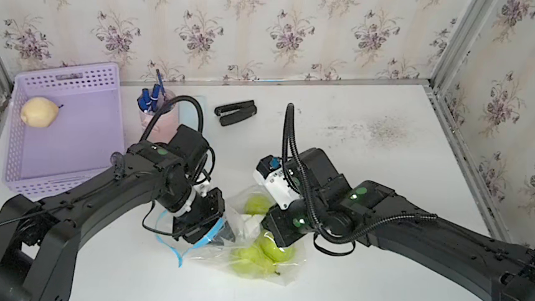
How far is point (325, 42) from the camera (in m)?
1.184
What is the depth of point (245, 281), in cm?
86.9
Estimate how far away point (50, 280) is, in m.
0.465
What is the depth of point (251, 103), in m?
1.156
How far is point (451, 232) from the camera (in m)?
0.527
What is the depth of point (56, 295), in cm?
48.4
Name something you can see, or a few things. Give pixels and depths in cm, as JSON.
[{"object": "black stapler", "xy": [236, 111], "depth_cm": 113.7}]
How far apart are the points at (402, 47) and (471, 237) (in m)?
0.782
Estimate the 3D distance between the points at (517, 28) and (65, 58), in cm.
107.4
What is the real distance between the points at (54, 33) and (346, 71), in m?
0.780
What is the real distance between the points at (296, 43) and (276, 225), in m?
0.590
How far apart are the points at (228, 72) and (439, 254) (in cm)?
81.5
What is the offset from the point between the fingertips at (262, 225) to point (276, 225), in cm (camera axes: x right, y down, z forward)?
1.2, -2.4, -10.5
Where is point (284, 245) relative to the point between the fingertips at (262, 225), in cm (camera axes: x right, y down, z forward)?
2.3, 0.9, -11.0
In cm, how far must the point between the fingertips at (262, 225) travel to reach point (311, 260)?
14.4
